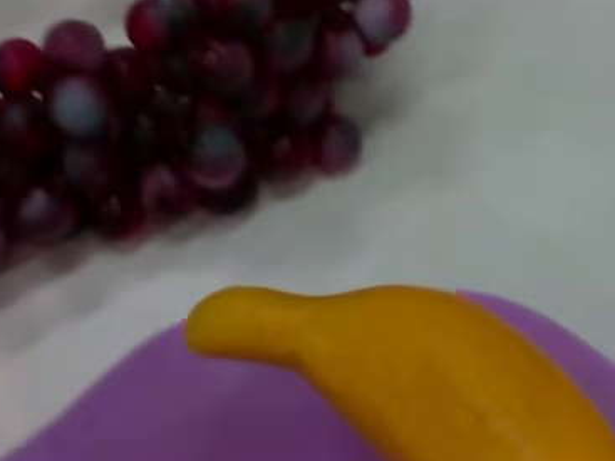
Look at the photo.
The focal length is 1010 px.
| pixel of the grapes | (x=133, y=145) |
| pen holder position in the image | no pen holder visible |
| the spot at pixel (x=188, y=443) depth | 25 cm |
